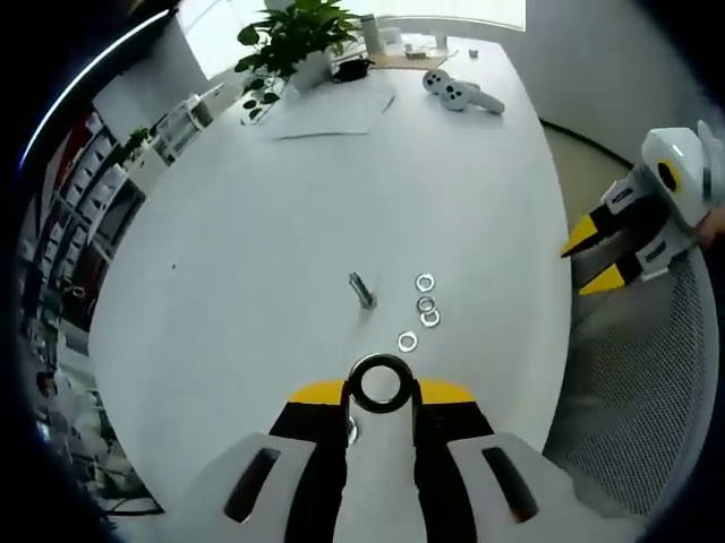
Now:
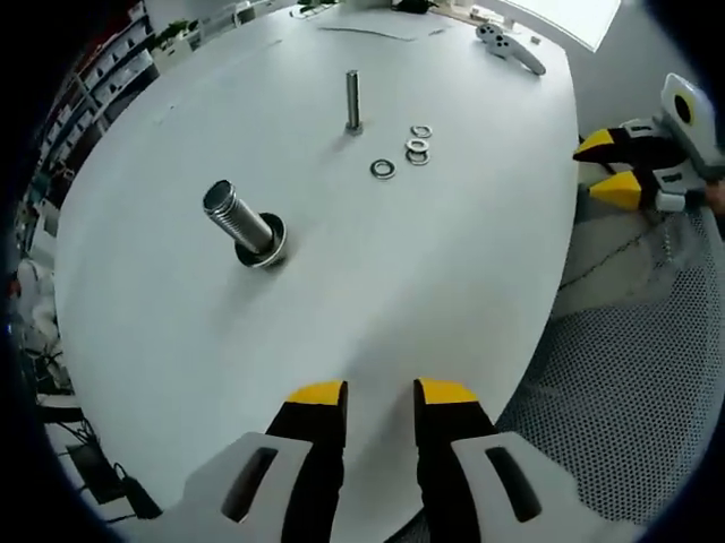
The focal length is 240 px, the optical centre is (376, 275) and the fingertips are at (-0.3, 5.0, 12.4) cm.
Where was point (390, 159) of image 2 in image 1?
[409, 331]
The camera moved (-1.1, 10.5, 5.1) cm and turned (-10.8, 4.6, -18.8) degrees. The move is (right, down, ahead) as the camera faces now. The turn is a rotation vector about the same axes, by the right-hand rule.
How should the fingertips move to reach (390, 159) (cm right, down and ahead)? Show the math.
Match in image 1: (409, 331)
Lens distortion: too large to triangulate
Depth ≈ 17.5 cm
Right of the camera ≈ 1.1 cm
Down from the camera ≈ -9.3 cm
Offset = (right, down, depth) − fingertips = (1.1, -9.3, 17.5) − (-0.3, 5.0, 12.4) = (1.4, -14.3, 5.1) cm
If I closed now, would that point be between the fingertips? no
